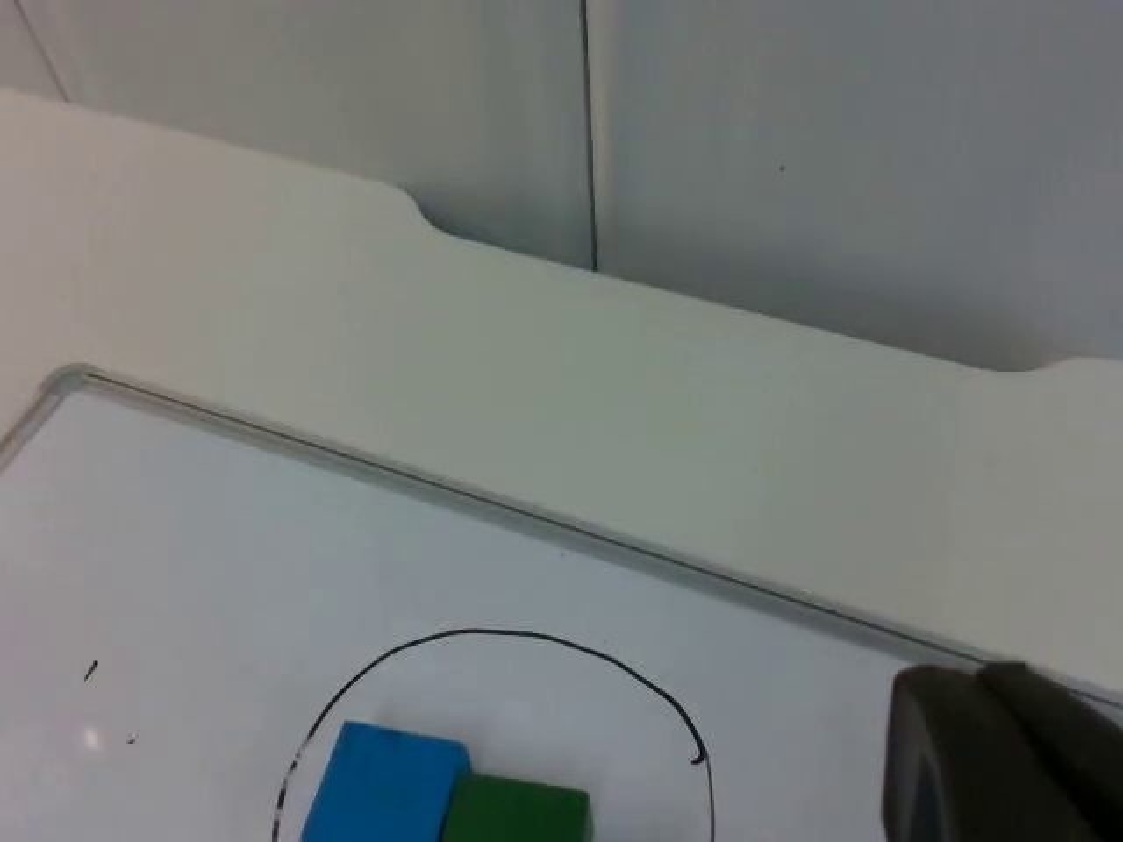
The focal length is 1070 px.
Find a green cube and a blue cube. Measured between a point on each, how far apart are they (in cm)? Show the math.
Green cube: pixel (493, 807), depth: about 39.5 cm
Blue cube: pixel (388, 781), depth: about 40.4 cm
Gap in the image plane: about 4.1 cm
Depth gap = 40.4 - 39.5 = 0.9 cm
Distance = sqrt(gap in the image plane^2 + depth gap^2) = sqrt(4.1^2 + 0.9^2) = 4.2 cm
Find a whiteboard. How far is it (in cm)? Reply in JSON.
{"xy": [228, 574], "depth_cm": 52.6}
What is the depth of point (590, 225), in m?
0.665
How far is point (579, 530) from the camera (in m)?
0.532
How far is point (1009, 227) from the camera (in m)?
0.545
